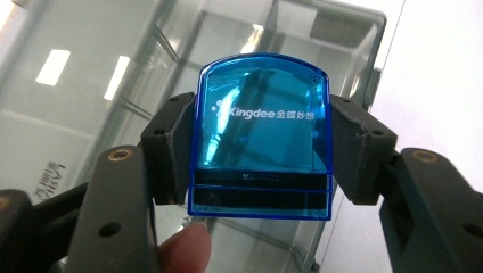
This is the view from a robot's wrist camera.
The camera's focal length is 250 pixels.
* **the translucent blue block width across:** 5 centimetres.
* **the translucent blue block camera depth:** 8 centimetres.
